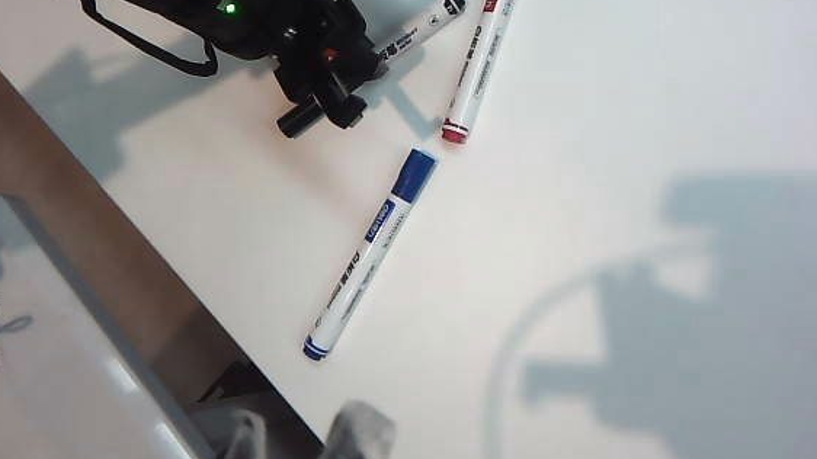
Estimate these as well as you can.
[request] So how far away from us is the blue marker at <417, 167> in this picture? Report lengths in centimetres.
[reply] 40.1
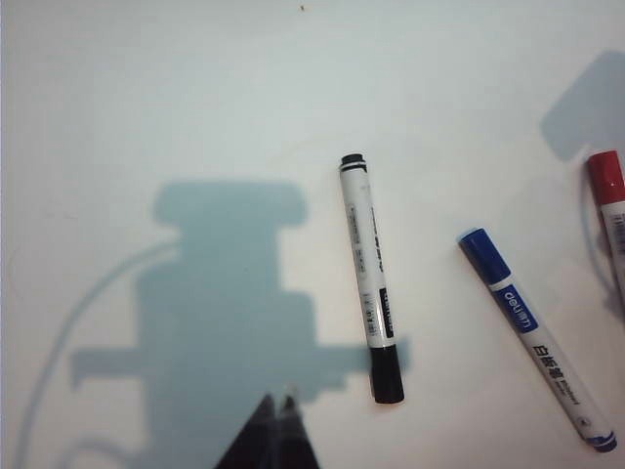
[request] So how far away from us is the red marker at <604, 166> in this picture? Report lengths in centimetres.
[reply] 26.8
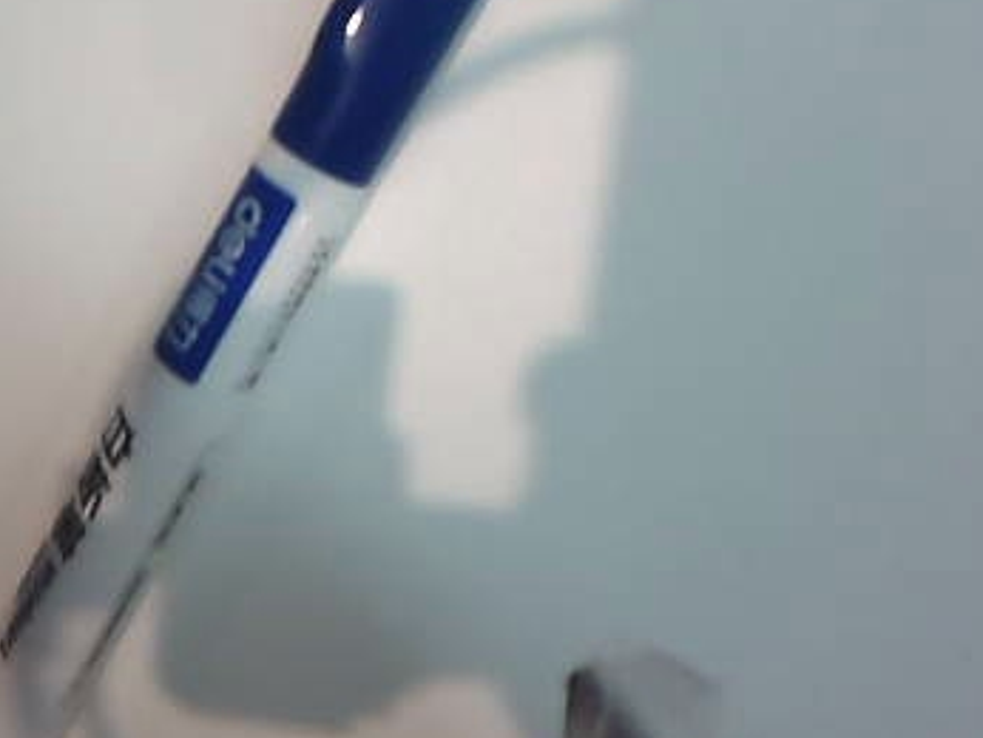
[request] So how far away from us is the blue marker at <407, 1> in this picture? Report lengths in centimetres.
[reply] 15.7
